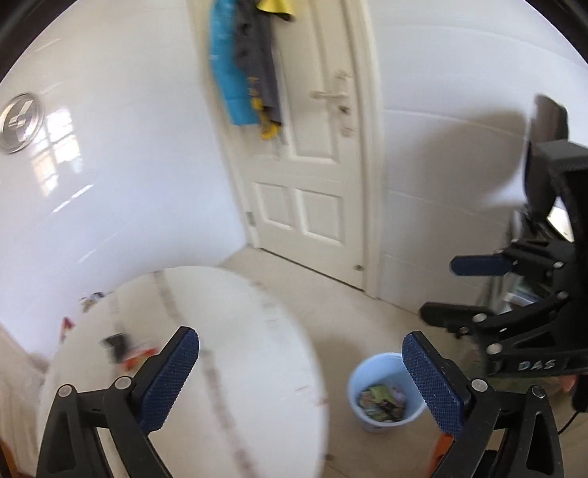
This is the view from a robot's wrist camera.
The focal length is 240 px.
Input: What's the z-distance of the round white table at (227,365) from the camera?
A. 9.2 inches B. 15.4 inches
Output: A
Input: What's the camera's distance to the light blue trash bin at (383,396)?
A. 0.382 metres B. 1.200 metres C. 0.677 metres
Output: C
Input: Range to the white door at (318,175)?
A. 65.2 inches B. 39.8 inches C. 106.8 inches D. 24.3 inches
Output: B
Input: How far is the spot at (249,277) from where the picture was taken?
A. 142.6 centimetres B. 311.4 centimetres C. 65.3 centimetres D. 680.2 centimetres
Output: A
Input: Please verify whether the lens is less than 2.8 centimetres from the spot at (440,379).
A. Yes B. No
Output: B
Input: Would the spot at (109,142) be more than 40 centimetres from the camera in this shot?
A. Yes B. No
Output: A
